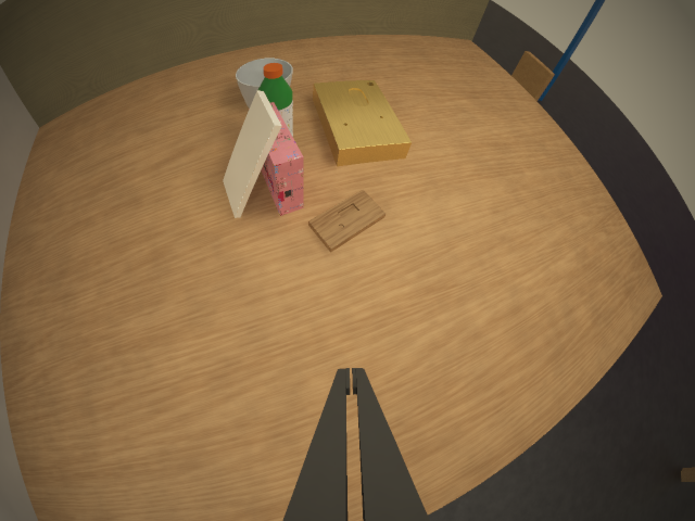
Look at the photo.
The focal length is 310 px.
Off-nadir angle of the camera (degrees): 25°
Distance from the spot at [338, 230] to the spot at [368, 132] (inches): 8 inches
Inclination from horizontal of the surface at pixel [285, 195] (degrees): 90°
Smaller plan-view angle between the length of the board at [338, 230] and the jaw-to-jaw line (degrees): 37°
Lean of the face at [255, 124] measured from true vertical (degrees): 26°
